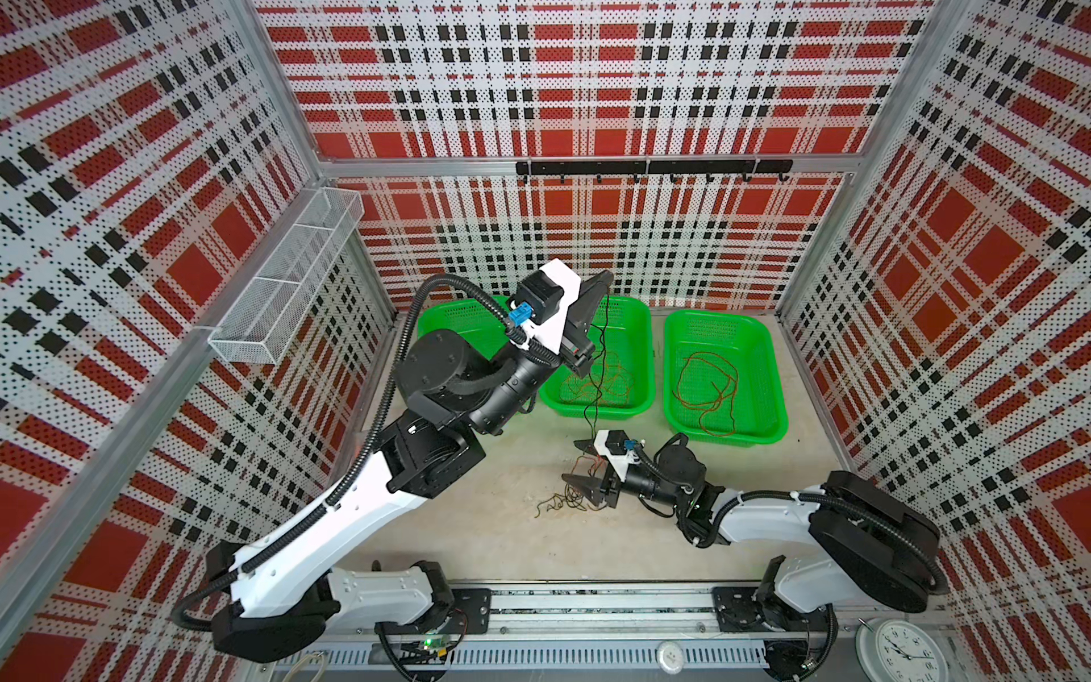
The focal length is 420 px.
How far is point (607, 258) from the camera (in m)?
1.160
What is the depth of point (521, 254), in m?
1.136
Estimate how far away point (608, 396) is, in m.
1.045
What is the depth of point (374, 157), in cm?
90.7
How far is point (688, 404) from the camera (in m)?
1.032
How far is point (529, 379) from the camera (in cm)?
40.5
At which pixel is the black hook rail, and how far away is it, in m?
(563, 170), 0.897 m
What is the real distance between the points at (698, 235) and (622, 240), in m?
0.199
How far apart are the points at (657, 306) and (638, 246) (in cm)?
23.3
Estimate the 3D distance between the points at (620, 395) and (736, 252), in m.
0.507
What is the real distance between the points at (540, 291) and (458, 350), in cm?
8.1
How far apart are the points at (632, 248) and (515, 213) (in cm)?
32.5
